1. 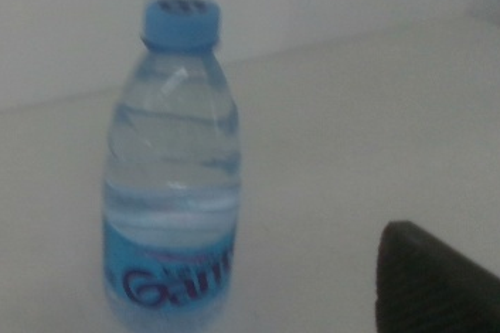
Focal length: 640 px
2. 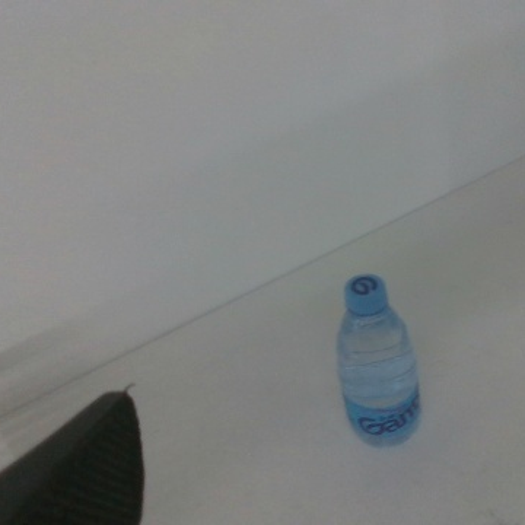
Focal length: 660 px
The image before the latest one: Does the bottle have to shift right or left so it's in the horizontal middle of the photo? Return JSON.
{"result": "right"}
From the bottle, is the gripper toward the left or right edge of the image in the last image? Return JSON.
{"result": "left"}
